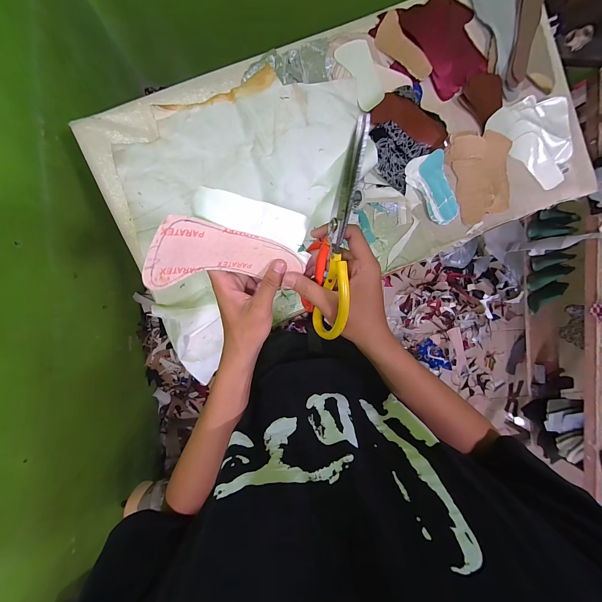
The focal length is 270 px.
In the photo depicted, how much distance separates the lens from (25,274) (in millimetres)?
640

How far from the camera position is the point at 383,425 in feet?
0.98

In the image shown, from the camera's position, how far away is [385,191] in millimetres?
677

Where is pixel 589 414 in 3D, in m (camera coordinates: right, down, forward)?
(1.064, 0.420, 0.987)

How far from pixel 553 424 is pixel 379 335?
149.6cm

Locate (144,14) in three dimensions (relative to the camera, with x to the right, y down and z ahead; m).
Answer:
(-0.553, -1.016, 0.942)

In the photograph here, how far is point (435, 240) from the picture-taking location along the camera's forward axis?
2.333 ft

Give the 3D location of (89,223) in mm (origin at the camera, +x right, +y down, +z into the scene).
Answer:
(-702, -255, 877)

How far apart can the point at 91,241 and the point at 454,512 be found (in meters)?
1.13

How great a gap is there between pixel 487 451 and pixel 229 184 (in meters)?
0.68

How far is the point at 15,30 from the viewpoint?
624mm

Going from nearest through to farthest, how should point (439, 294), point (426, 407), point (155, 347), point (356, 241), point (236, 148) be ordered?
point (356, 241)
point (426, 407)
point (236, 148)
point (155, 347)
point (439, 294)

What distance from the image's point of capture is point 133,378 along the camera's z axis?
114.5 centimetres

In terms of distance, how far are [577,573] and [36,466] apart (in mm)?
991

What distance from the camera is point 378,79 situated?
626 mm

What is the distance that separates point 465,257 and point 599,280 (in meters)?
0.50

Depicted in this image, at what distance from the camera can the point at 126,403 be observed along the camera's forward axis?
1.08 meters

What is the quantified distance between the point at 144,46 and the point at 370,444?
1.52 m

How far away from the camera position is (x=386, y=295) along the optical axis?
1.51m

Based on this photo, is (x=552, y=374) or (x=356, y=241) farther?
(x=552, y=374)

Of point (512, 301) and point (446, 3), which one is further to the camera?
point (512, 301)

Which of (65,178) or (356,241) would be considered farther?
(65,178)

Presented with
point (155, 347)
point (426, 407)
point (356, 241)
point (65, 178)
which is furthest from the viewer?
point (155, 347)
